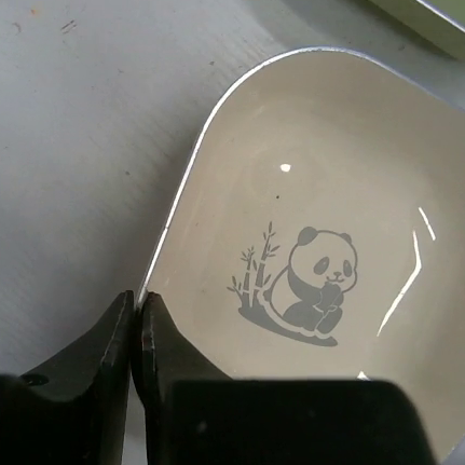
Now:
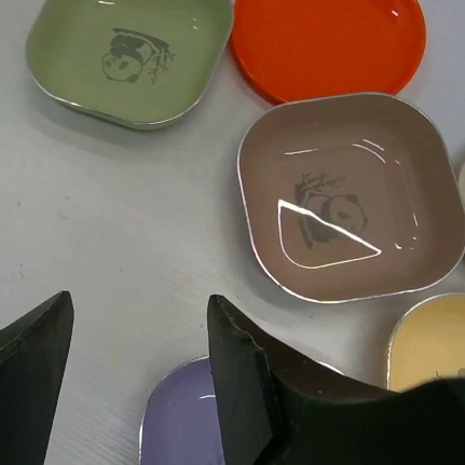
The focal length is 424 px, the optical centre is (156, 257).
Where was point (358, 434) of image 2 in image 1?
on the gripper
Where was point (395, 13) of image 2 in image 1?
out of view
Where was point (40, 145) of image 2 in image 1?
[249, 31]
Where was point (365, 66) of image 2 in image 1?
out of view
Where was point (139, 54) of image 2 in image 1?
out of view
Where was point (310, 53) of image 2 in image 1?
out of view
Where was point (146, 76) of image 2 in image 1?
out of view
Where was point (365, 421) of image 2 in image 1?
on the gripper
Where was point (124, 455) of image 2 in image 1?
out of view
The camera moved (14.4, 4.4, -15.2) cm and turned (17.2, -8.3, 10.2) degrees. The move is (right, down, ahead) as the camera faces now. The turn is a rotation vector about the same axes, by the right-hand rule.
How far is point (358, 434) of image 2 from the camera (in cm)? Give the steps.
Match in image 1: it moves with the camera, so can't triangulate
Estimated depth ≈ 4.6 cm
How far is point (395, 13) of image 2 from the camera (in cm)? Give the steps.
Match in image 1: out of view, so can't triangulate
Estimated depth ≈ 33.6 cm
